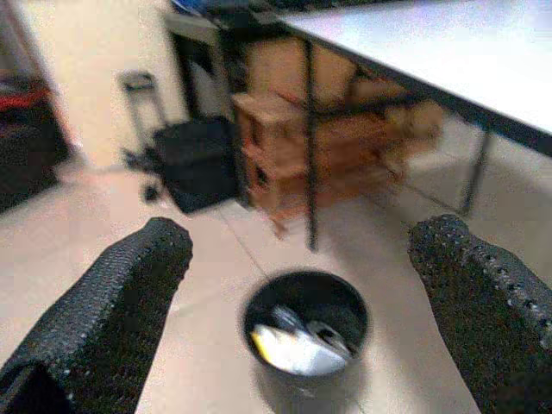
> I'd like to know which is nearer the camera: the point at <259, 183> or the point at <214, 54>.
Going with the point at <214, 54>.
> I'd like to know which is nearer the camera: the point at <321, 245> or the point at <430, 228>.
Going with the point at <430, 228>.
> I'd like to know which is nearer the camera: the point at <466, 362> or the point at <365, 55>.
Going with the point at <466, 362>.
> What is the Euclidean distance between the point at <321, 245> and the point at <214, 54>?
72 cm
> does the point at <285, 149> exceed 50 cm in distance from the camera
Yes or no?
Yes.
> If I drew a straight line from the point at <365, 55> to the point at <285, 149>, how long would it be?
Around 60 cm, point to point.
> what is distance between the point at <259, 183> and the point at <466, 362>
My estimate is 125 cm.
